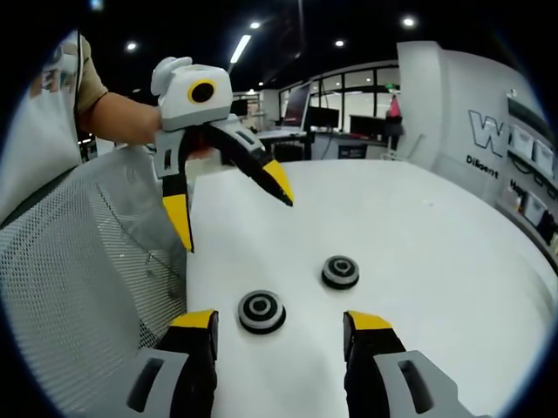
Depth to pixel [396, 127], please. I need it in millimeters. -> Roughly 1773 mm.
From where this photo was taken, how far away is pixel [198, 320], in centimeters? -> Roughly 8.3 cm.
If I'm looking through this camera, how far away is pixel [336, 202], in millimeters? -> Roughly 383 mm.
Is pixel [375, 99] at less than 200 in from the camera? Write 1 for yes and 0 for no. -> 1
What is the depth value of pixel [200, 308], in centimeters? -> Roughly 16.6 cm.
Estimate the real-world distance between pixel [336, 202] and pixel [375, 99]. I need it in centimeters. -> Roughly 345.2 cm.
